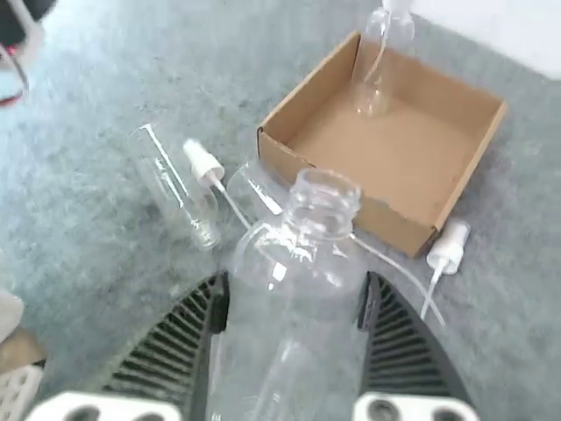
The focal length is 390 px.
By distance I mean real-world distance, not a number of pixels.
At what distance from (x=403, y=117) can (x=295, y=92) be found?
127 millimetres

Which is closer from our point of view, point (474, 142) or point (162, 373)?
point (162, 373)

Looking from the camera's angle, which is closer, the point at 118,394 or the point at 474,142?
the point at 118,394

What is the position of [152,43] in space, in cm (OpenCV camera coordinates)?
(-15.0, -18.5, 43.7)

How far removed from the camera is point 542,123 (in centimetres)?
39.9

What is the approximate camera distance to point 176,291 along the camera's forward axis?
299 millimetres

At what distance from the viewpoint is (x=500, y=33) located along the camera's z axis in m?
0.434

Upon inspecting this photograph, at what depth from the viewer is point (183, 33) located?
1.467ft

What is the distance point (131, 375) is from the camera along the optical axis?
0.276 ft

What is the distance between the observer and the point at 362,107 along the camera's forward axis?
39.1 cm

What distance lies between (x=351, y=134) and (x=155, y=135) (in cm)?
18.7

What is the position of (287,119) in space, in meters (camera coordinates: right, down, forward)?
(-0.002, -0.081, 0.349)

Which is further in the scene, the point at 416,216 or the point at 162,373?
the point at 416,216

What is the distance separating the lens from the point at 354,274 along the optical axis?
0.428 feet

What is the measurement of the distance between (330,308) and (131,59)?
395 millimetres

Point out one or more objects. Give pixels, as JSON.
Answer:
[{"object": "clear bottle", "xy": [298, 254]}]

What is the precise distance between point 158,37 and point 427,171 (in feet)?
1.065

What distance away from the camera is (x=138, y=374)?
8.5 centimetres
